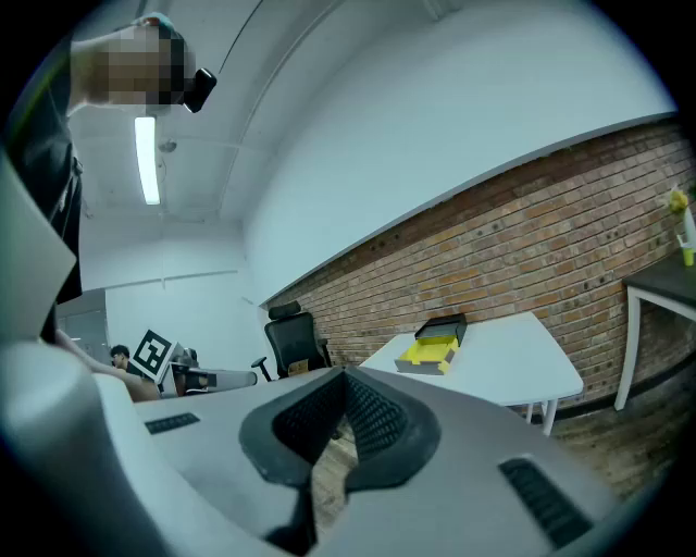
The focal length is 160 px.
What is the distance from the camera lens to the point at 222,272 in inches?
90.44

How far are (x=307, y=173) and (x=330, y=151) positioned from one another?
302 mm

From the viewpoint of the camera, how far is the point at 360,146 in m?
0.89

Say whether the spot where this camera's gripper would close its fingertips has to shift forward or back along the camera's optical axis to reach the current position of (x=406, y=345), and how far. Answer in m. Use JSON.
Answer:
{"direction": "forward", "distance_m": 0.717}

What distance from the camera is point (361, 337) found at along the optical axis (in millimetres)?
1277

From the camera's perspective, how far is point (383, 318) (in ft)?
3.68

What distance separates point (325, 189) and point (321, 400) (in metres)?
1.32

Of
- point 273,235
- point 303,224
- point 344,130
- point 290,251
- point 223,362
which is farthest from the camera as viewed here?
point 223,362

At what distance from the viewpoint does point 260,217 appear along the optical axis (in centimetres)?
201.0

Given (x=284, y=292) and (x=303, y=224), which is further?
(x=284, y=292)

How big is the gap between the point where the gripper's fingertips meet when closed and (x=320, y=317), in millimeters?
1551

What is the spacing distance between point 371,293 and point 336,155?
1.05 meters

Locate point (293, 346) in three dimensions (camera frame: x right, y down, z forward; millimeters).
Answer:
(-551, 639, 1517)

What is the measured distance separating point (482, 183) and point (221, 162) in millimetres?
2583

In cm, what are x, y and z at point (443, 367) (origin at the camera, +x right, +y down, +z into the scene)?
(30.4, 27.6, 45.5)

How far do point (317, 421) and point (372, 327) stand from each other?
1170mm

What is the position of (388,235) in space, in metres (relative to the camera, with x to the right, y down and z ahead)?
(0.256, -0.297, 1.020)

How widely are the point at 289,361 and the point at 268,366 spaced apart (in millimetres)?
1365

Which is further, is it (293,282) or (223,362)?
(223,362)

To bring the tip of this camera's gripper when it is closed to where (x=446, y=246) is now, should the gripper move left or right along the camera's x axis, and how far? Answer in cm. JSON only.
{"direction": "right", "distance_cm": 53.1}

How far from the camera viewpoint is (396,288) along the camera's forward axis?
1032 mm

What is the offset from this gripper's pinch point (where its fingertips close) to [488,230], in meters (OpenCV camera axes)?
(0.692, -0.306, 0.538)

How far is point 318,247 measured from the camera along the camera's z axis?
1287 mm

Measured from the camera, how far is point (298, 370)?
4.477 feet

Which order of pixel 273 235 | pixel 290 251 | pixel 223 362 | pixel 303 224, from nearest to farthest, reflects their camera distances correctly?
pixel 303 224
pixel 290 251
pixel 273 235
pixel 223 362

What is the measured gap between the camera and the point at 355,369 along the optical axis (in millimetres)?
101

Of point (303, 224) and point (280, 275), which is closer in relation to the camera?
point (303, 224)
